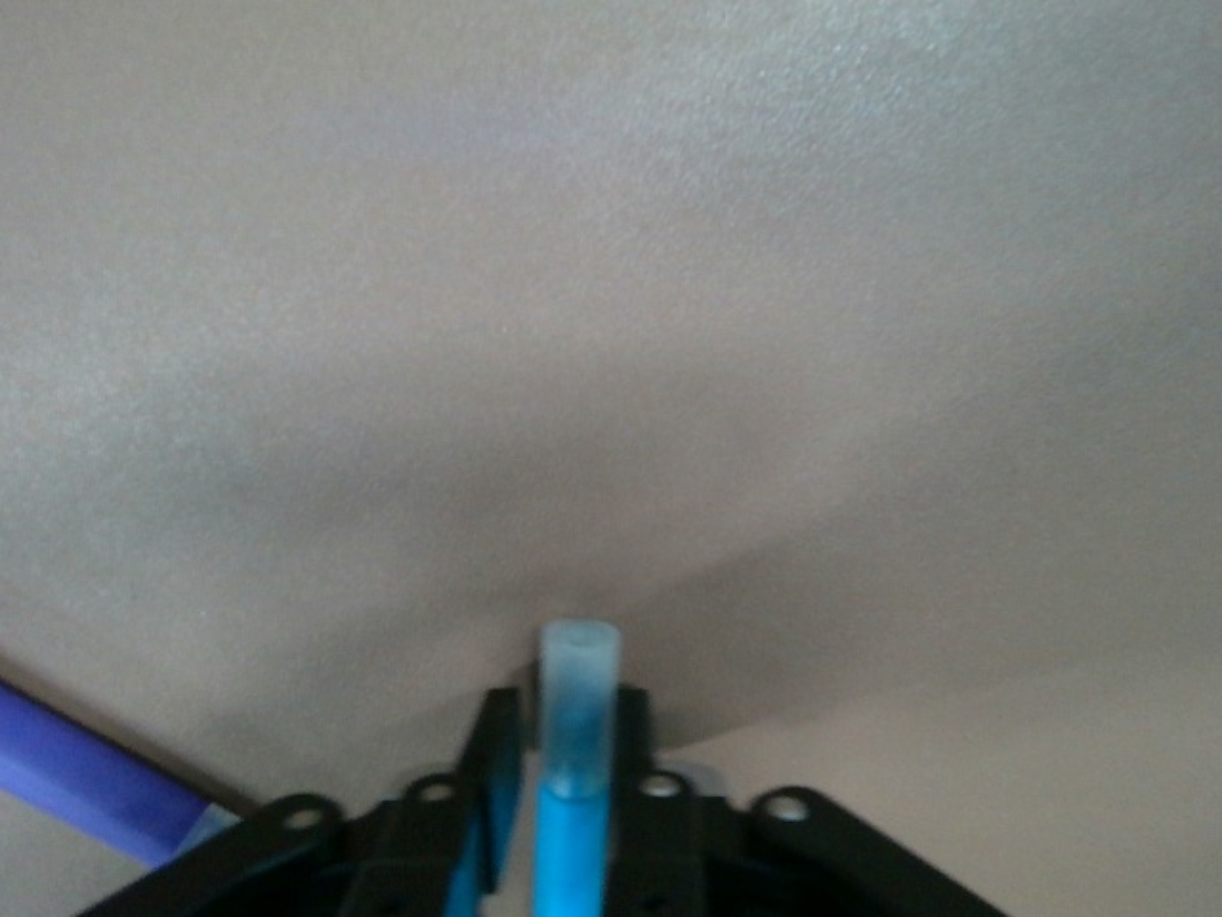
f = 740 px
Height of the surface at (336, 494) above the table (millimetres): 0
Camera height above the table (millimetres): 142
